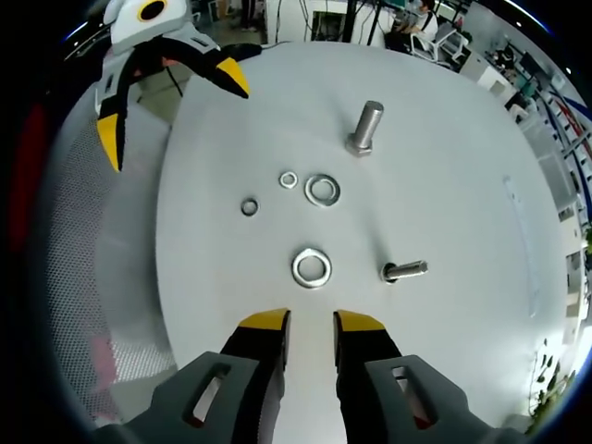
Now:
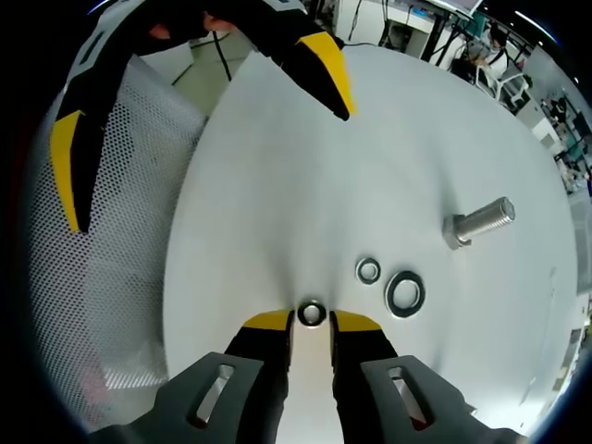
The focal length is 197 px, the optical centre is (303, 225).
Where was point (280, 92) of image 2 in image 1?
[218, 96]
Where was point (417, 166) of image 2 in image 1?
[319, 114]
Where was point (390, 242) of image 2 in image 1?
[302, 161]
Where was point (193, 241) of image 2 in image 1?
[173, 198]
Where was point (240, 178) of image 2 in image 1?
[198, 153]
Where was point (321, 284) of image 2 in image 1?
[258, 195]
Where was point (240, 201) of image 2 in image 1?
[200, 165]
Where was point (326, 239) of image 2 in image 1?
[257, 169]
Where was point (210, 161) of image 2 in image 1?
[178, 149]
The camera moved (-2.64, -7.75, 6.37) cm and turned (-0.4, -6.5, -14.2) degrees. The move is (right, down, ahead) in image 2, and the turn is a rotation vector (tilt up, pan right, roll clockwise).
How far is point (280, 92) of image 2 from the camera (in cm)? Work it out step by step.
In image 1: (218, 96)
Lens distortion: too large to triangulate
Depth ≈ 18.7 cm
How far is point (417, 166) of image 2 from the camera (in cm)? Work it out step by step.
In image 1: (319, 114)
Lens distortion: too large to triangulate
Depth ≈ 15.8 cm
